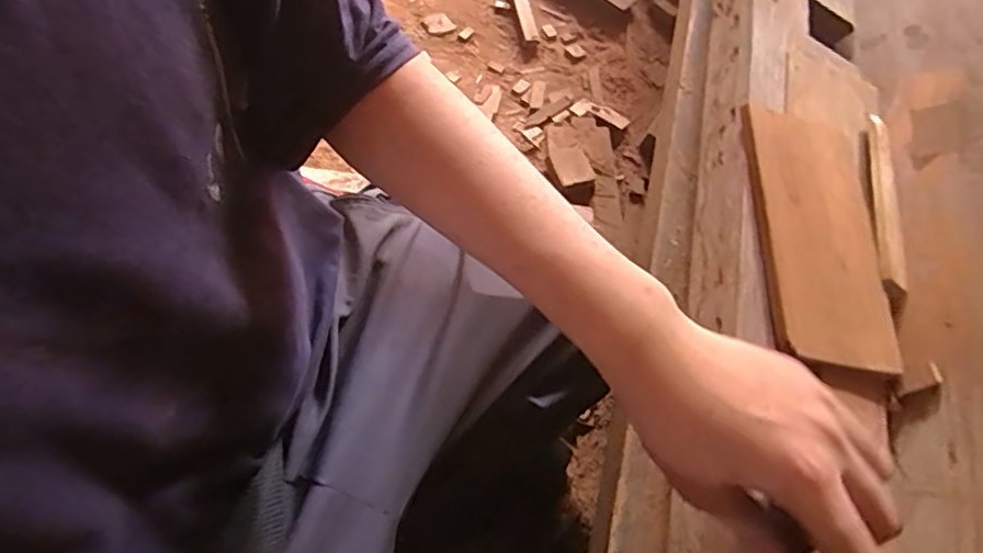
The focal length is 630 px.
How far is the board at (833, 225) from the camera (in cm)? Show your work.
Edge pixels: (794, 115), (846, 370)
Actual size ≈ 20.5 cm
Apparent size = √((846 - 794)² + (370 - 115)²) = 260 px
Distance = focal length · actual size / apparent size = 630 · 20.5 / 260 = 49.7 cm
